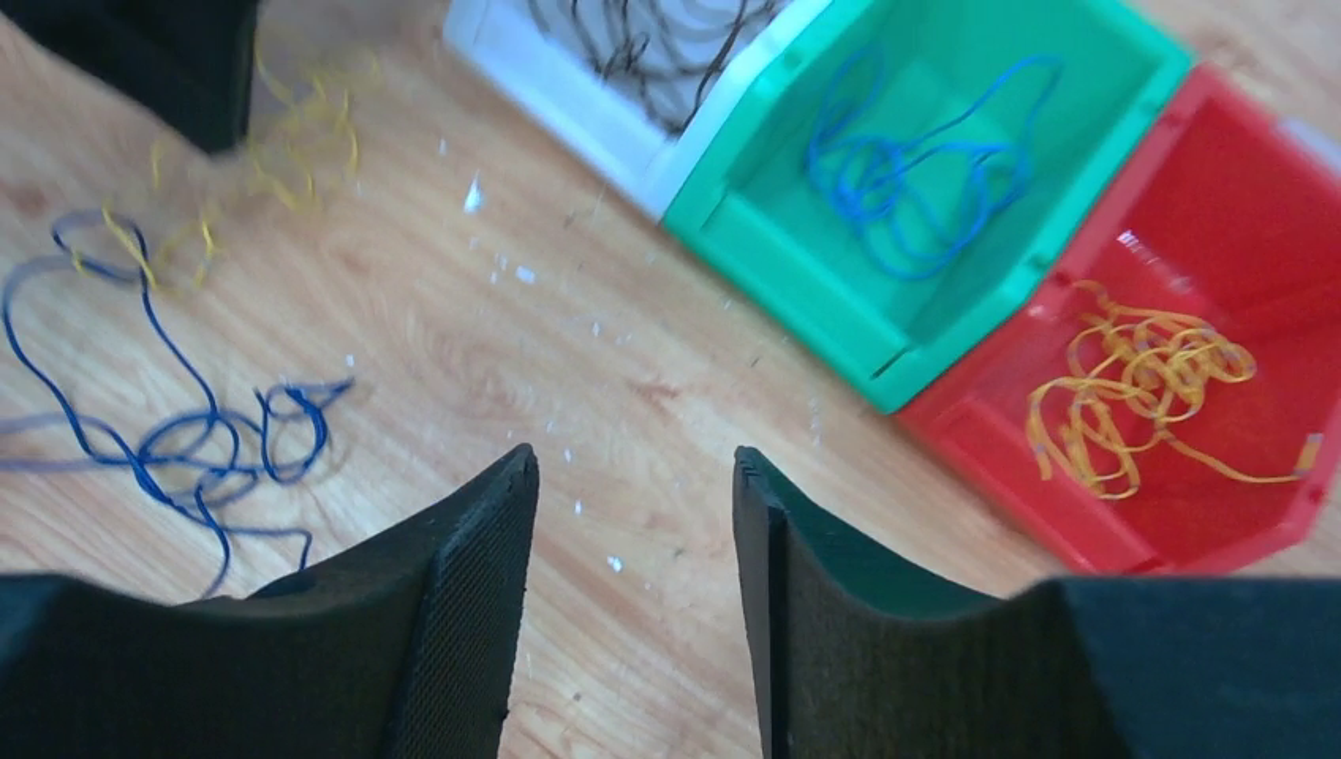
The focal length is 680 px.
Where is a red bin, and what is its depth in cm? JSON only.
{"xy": [1208, 237], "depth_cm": 30.7}
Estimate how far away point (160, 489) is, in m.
0.25
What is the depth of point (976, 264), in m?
0.28
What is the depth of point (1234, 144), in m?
0.27
